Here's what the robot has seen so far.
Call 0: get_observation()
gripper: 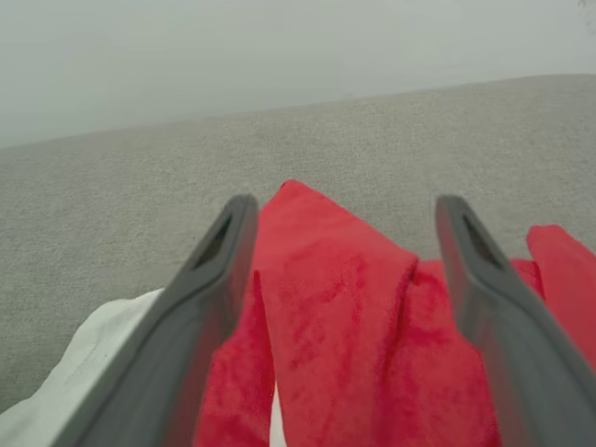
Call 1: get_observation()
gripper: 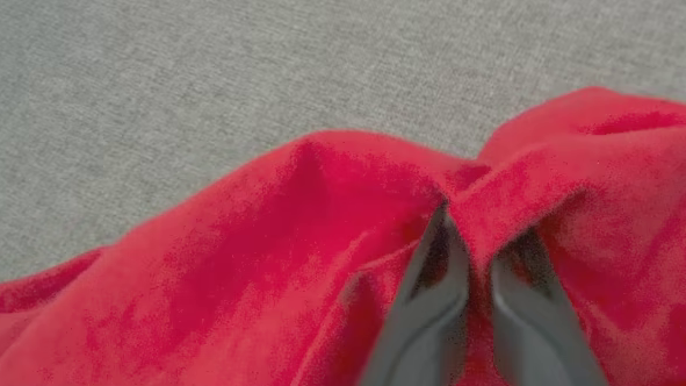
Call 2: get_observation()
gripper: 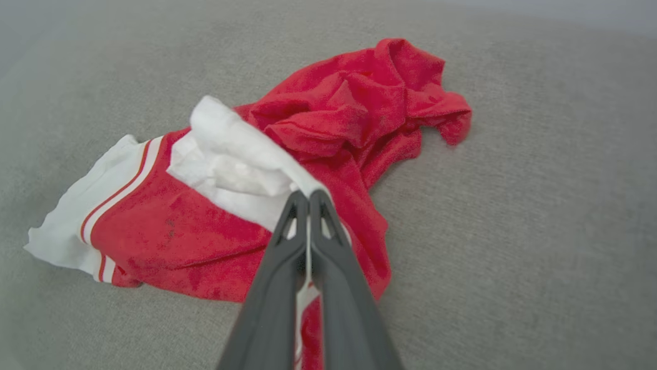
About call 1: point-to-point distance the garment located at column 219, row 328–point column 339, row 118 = 7.0cm
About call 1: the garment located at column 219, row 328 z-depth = 13.3cm
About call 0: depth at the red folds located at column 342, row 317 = 20.4cm
